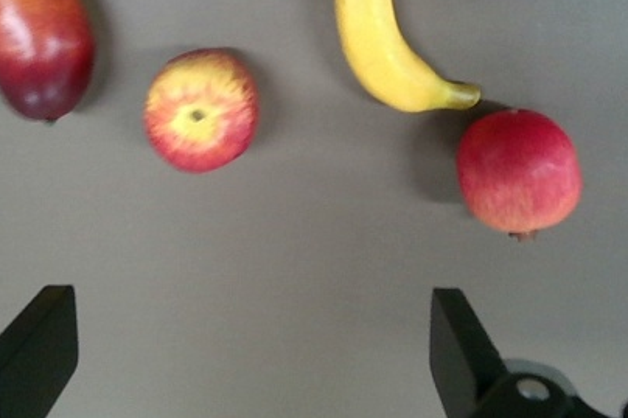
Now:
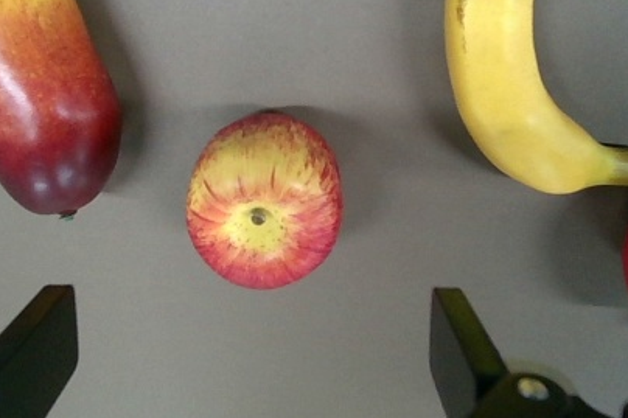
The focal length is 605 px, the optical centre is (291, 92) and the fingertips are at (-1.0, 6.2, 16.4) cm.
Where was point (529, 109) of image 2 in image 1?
[388, 48]
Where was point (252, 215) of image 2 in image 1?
[192, 115]
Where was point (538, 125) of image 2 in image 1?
[395, 59]
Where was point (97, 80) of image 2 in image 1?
[80, 17]
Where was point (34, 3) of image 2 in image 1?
out of view
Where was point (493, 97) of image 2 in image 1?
[364, 37]
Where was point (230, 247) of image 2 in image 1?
[175, 138]
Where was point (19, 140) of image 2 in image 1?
[18, 58]
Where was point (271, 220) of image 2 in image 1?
[206, 118]
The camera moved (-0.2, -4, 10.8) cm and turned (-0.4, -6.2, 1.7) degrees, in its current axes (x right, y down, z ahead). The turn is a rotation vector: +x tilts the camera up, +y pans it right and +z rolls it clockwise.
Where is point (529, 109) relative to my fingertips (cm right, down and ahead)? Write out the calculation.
Same point in image 1: (388, 48)
Lens distortion: small
Without the rotation = (388, 48) rotated by (0.4, 6.2, -1.7) degrees = (455, 39)
Disparity in x = 455 − 529 = -74 px
Pixels from centre = 455 − 291 = 164 px
Depth = (focal length × move right − pixels from centre × move ahead) / disparity = (605 × (-0.2) − 164 × 10.8) / (-74) = (-121 − 1771.2) / (-74) = -1892.2 / (-74) = 25.6 cm
Right of the camera = (x − centre x) × depth / focal length = (529 − 291) × 25.6 / 605 = 10.1 cm
Down from the camera = (y − centre y) × depth / focal length = (109 − 92) × 25.6 / 605 = 0.7 cm
Offset = (right, down, depth) − fingertips = (10.1, 0.7, 25.6) − (-1.0, 6.2, 16.4) = (11.1, -5.5, 9.2) cm
Would the fingertips close on that exact spot? no
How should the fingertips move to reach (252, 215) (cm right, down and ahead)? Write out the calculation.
Same point in image 1: (192, 115)
Lens distortion: small
Without the rotation = (192, 115) rotated by (0.4, 6.2, -1.7) degrees = (259, 112)
Disparity in y = 112 − 215 = -103 px
Pixels from centre = 112 − 92 = 20 px
Depth = (focal length × move down − pixels from centre × move ahead) / disparity = (605 × (-4) − 20 × 10.8) / (-103) = (-2420 − 216) / (-103) = -2636 / (-103) = 25.6 cm
Right of the camera = (x − centre x) × depth / focal length = (252 − 291) × 25.6 / 605 = -1.7 cm
Down from the camera = (y − centre y) × depth / focal length = (215 − 92) × 25.6 / 605 = 5.2 cm
Offset = (right, down, depth) − fingertips = (-1.7, 5.2, 25.6) − (-1.0, 6.2, 16.4) = (-0.7, -1.0, 9.2) cm
Would the fingertips close on that exact spot? no
